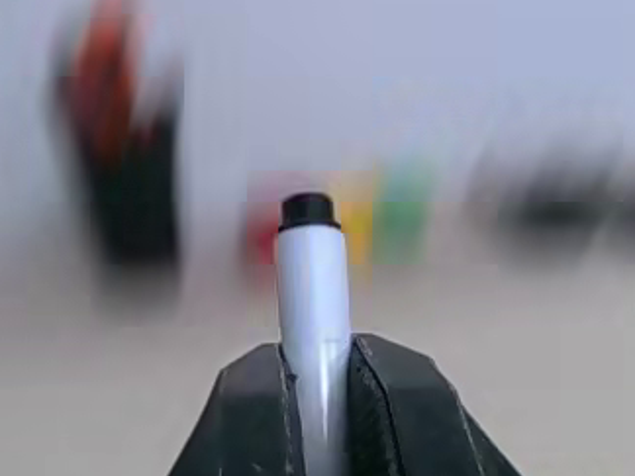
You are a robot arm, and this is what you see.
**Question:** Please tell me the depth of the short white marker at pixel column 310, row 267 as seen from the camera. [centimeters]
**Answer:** It's 9.8 cm away.

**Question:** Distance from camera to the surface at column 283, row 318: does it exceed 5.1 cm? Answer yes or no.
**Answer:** Yes.

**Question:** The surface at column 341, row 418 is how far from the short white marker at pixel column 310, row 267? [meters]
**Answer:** I'd say 0.020 m.

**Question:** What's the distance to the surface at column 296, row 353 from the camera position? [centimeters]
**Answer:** About 9.3 cm from the camera.

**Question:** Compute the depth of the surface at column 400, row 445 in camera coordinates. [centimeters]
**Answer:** 7.0 cm.

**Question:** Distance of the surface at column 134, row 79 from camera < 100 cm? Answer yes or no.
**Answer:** Yes.

